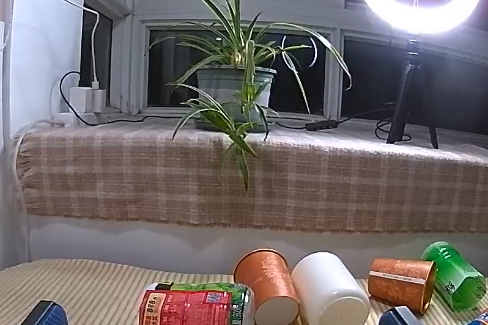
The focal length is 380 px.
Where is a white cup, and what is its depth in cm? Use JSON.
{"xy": [334, 303], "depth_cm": 37.0}
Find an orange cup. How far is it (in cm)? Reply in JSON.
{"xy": [263, 270], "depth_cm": 42.9}
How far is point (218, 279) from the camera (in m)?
0.547
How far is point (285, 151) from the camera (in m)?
0.541
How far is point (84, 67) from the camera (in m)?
0.870
